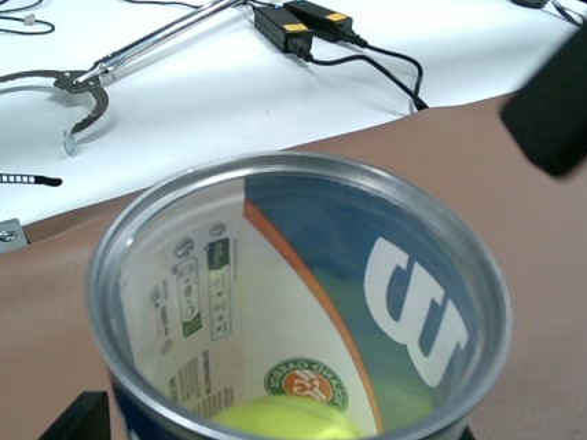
how about the can at <297, 344>, is it farther than 300 mm from the camera
Return JSON. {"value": false}
how about the spot at <540, 213>, is it farther than 200 mm from the camera
Return JSON. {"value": true}
how about the spot at <422, 358>, is it farther than 70 mm from the camera
Return JSON. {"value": true}
how about the spot at <245, 277>, is it farther than 310 mm from the camera
Return JSON. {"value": false}
how about the spot at <35, 436>, is it farther than 500 mm from the camera
Return JSON. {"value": false}
how about the spot at <8, 72>, is it farther than 1400 mm from the camera
Return JSON. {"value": false}
Depth of the spot at <506, 227> from the viewer? Use mm. Return JSON. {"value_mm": 459}
